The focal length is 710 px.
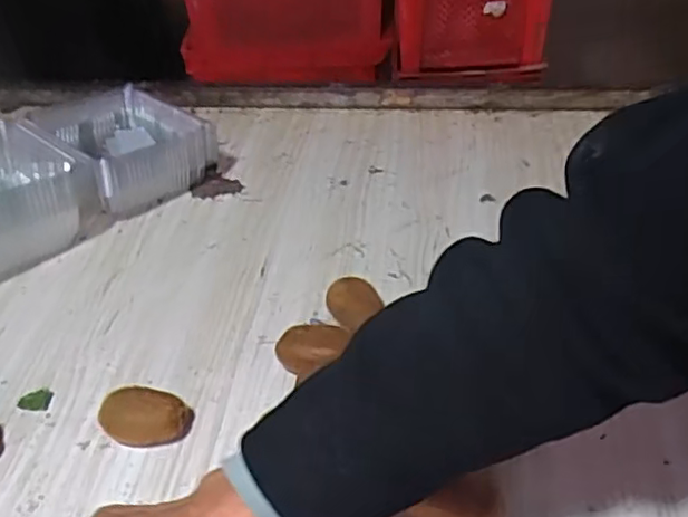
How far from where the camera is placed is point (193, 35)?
72.49 inches

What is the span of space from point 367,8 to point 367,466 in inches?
60.09

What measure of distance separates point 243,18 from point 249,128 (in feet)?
3.01

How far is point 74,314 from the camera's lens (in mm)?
717

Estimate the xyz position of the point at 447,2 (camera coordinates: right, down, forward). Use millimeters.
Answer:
(229, -560, 1616)

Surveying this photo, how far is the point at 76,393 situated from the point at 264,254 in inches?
9.76

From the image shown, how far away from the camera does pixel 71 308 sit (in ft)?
2.38

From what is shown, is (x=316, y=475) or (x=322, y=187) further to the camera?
(x=322, y=187)

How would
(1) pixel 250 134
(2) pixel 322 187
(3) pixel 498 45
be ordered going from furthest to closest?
1. (3) pixel 498 45
2. (1) pixel 250 134
3. (2) pixel 322 187

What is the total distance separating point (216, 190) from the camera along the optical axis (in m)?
0.88

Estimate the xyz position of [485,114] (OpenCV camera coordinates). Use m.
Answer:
(0.193, -0.195, 0.988)

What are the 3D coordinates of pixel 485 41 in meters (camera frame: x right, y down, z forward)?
(0.335, -0.509, 1.726)

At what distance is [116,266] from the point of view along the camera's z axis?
77.3 centimetres

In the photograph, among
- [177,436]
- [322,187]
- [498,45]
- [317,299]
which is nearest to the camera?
[177,436]

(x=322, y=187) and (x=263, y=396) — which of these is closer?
(x=263, y=396)

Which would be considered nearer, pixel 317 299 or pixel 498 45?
pixel 317 299

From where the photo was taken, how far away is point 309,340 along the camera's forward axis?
630 mm

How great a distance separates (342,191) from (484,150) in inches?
7.68

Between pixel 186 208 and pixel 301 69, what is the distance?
115.1cm

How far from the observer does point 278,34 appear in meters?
1.84

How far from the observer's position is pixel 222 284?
74.5 cm

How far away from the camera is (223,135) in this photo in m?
0.95

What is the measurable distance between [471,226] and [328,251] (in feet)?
0.54
